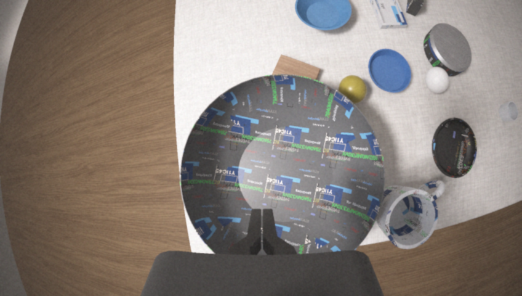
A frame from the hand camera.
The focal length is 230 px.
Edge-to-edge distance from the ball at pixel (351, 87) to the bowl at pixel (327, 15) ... 7.3 cm
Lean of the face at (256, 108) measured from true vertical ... 42°
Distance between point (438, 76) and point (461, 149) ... 12.3 cm
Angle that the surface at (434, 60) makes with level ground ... 89°
